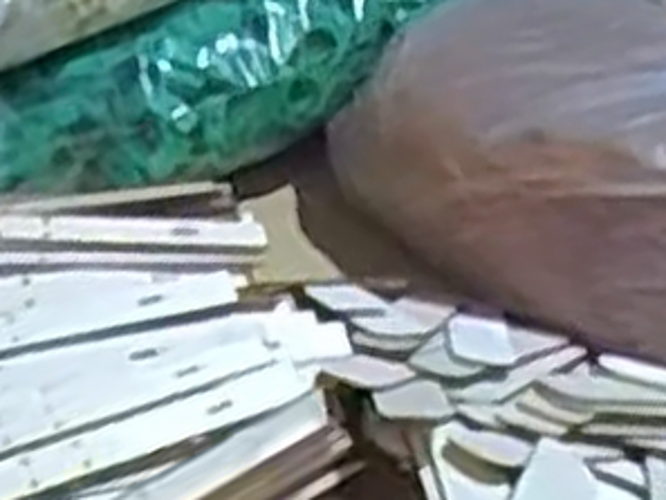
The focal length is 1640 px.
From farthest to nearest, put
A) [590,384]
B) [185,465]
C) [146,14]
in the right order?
[146,14], [590,384], [185,465]

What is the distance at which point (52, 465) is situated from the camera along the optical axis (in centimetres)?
58.3

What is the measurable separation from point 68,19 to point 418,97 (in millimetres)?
167

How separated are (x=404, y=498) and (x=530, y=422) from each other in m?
0.065

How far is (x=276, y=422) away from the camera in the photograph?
612mm

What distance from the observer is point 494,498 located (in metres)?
0.576

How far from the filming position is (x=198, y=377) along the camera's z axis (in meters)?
0.621

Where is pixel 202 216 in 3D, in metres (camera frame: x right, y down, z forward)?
(-0.054, -0.014, 0.681)

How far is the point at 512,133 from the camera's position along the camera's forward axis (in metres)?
0.718

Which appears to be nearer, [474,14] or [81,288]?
[81,288]

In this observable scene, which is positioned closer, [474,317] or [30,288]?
[30,288]

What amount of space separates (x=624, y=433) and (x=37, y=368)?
0.764 ft

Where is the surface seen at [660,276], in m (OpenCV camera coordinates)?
(0.141, 0.011, 0.712)

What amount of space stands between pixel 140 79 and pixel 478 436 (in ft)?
0.860

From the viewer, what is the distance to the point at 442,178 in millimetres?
735

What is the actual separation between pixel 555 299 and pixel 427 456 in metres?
0.153

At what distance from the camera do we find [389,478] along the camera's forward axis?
0.607m

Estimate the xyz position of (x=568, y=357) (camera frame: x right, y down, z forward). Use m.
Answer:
(0.101, 0.046, 0.714)

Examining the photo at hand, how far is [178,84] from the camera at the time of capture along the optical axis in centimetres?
77.9

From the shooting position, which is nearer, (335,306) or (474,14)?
(335,306)

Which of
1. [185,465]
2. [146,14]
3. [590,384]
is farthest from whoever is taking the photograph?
[146,14]

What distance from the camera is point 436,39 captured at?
801 millimetres

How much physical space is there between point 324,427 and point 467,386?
2.76 inches
